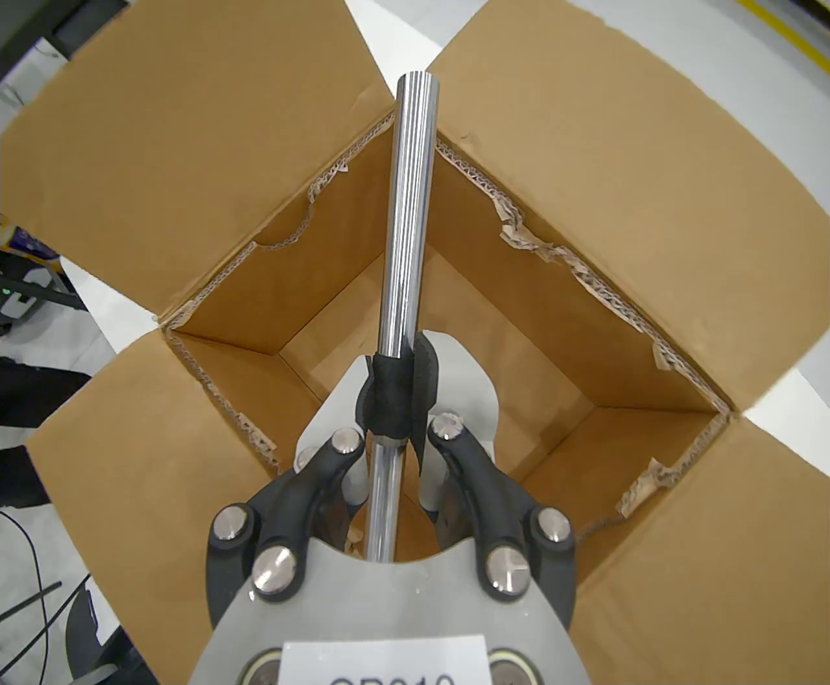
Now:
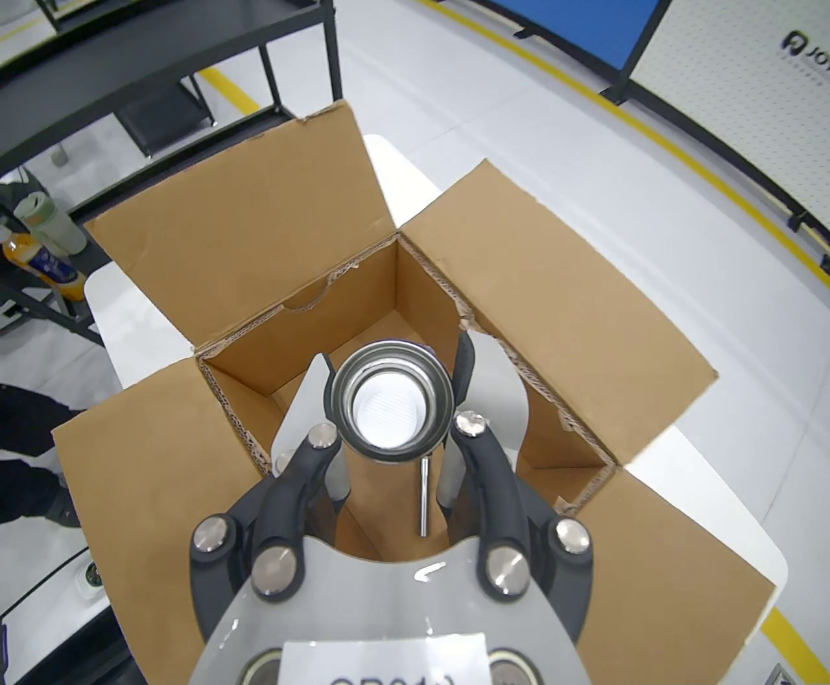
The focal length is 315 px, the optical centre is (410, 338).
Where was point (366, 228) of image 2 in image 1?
[351, 105]
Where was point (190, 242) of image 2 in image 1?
[97, 172]
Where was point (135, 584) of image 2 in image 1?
[149, 600]
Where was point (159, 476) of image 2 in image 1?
[149, 478]
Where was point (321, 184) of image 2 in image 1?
[264, 42]
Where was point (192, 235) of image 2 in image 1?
[95, 161]
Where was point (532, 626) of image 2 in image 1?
on the gripper
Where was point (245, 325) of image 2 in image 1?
[213, 275]
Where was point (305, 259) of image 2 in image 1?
[269, 170]
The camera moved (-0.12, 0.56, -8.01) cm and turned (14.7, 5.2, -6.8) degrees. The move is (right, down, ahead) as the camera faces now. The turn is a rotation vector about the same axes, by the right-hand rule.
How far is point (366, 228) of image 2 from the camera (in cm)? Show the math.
Same point in image 1: (351, 105)
Lens distortion: too large to triangulate
Depth ≈ 31.5 cm
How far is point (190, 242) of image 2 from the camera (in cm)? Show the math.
Same point in image 1: (97, 172)
Lens distortion: too large to triangulate
Depth ≈ 24.2 cm
